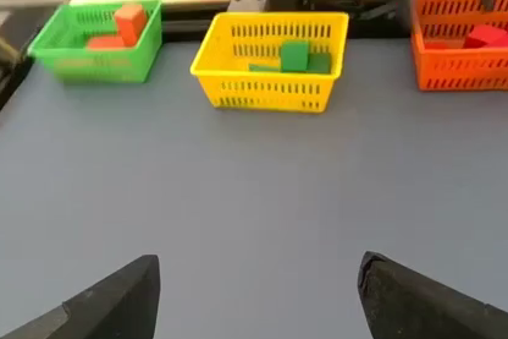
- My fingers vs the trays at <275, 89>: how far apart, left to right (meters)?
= right by 0.042
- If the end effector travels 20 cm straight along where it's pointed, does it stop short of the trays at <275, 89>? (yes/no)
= Yes
